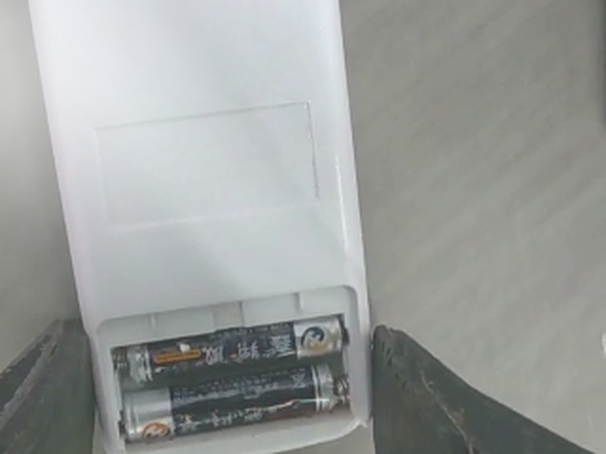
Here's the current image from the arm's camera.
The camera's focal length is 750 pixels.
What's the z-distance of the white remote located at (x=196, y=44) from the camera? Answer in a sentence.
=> Relative to the camera, the white remote located at (x=196, y=44) sits at a depth of 5 inches.
